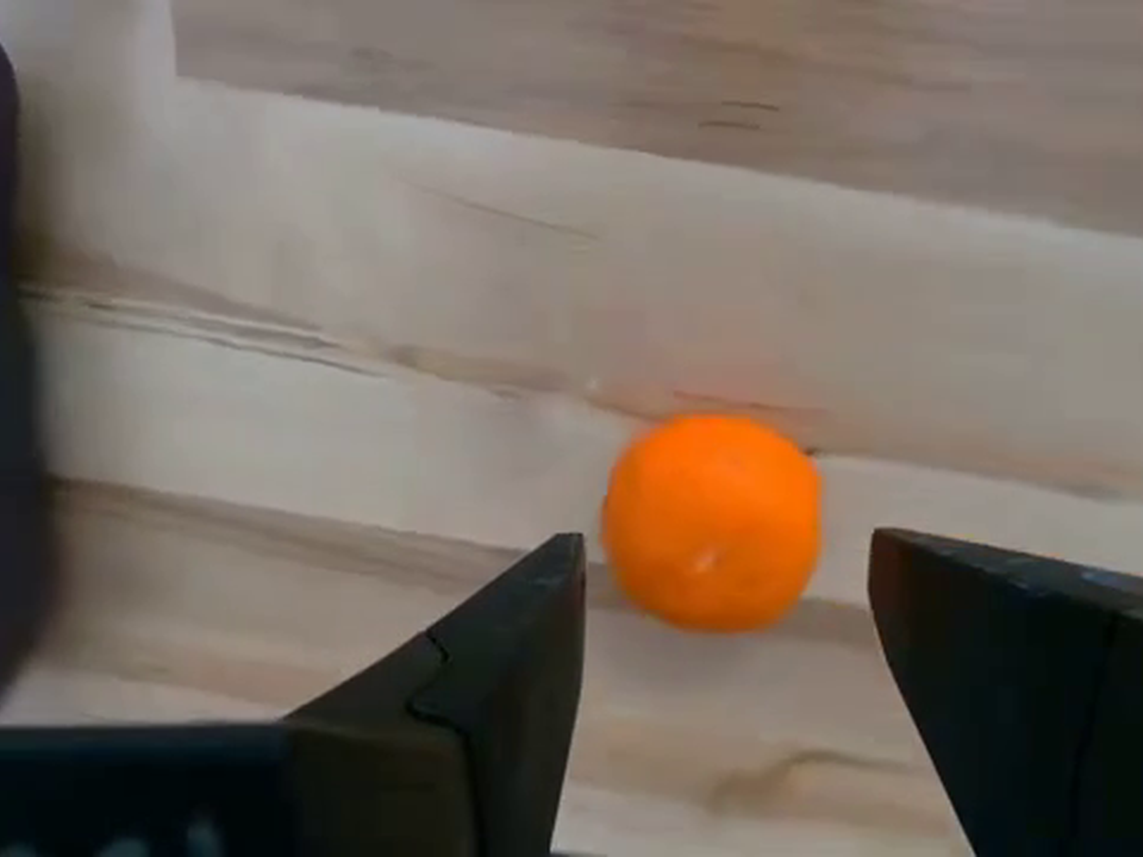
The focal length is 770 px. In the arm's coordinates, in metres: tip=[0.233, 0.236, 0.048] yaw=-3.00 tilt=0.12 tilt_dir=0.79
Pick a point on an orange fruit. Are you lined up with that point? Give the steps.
Orange fruit: at (713, 517)
Where the gripper would land: (737, 430)
Gap right in the picture ≈ -0.004 m
Gap up in the picture ≈ -0.014 m
Picture right, in the arm's axes = (cos(yaw), sin(yaw)) = (cos(-3.00), sin(-3.00)) = (-0.990, -0.141)
Picture up, in the arm's axes = (-sin(yaw), cos(yaw)) = (0.141, -0.990)
Move = gap right × picture right + gap up × picture up = -0.004 × (-0.990, -0.141) + (-0.014) × (0.141, -0.990) = (0.002, 0.014) m
Goal = tip + move = (0.233, 0.236) + (0.002, 0.014) = (0.235, 0.250) m
Length of the move = √(0.002² + 0.014²) = 0.014 m
Lined up (within 0.02 m)? 0.014 < 0.02, so yes
